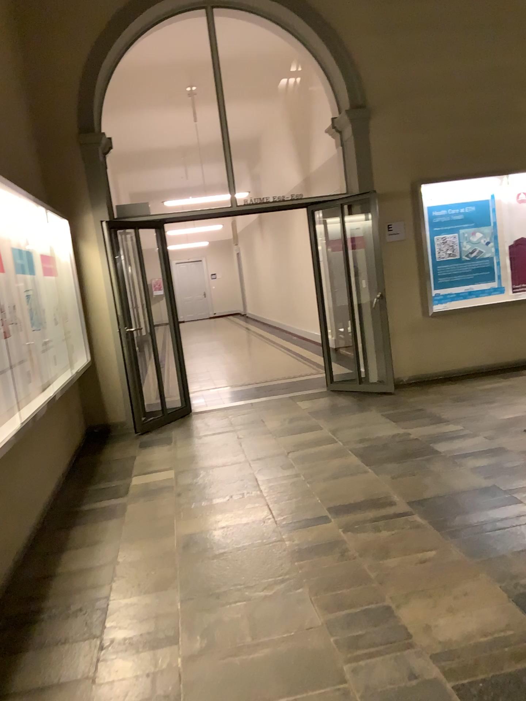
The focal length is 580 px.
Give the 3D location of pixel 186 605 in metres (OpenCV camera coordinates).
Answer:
(-0.34, 1.18, 2.61)

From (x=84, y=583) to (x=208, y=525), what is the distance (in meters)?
0.77

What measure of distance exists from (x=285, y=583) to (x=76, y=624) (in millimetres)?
941

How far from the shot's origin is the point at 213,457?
4664 mm

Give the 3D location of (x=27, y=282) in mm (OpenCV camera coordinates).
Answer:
(-1584, -411, 3930)

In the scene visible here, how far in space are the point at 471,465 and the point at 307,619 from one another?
1.88 meters

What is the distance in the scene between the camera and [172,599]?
2668 mm

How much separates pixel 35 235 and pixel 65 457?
177 cm

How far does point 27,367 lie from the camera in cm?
375

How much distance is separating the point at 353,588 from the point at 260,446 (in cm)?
227

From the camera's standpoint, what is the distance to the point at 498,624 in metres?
2.22

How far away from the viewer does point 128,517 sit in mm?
3672

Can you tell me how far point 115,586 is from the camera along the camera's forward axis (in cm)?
285

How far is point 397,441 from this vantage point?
14.8ft

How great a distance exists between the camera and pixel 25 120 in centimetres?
468

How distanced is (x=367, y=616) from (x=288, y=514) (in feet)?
3.62

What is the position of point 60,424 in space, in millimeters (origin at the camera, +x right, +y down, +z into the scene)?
(-1552, 629, 4480)

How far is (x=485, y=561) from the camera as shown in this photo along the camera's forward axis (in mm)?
2662
